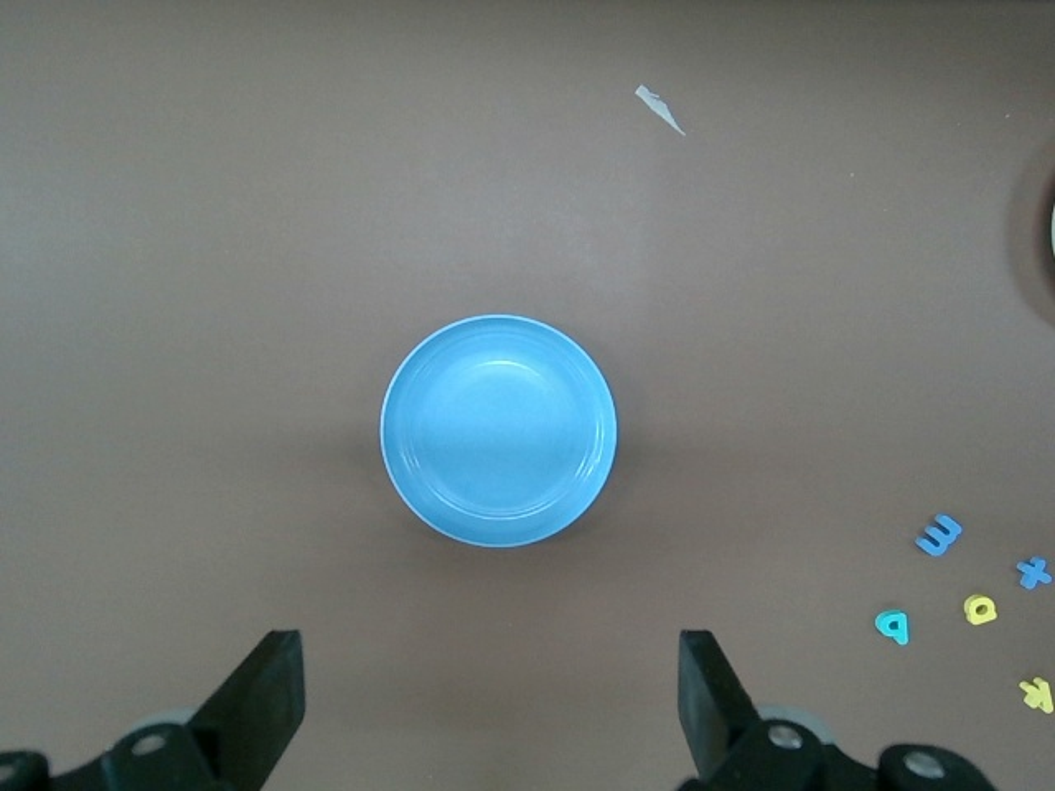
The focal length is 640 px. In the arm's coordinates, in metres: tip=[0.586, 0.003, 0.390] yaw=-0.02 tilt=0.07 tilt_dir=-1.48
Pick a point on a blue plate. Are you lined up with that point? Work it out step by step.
Blue plate: pixel (498, 432)
Spot straight below the gripper: (517, 406)
Error right in the picture ~ -0.017 m
Error up in the picture ~ -0.022 m
Picture right, in the arm's axes = (cos(yaw), sin(yaw)) = (cos(-0.02), sin(-0.02)) = (1.000, -0.020)
Picture up, in the arm's axes = (-sin(yaw), cos(yaw)) = (0.020, 1.000)
Move = error right * picture right + error up * picture up = -0.017 * (1.000, -0.020) + (-0.022) * (0.020, 1.000) = (-0.017, -0.022) m
Goal = tip + move = (0.586, 0.003) + (-0.017, -0.022) = (0.569, -0.019) m
Length of the move = sqrt((-0.017)**2 + (-0.022)**2) = 0.028 m
Lined up (within 0.02 m)? 0.028 >= 0.02, so no
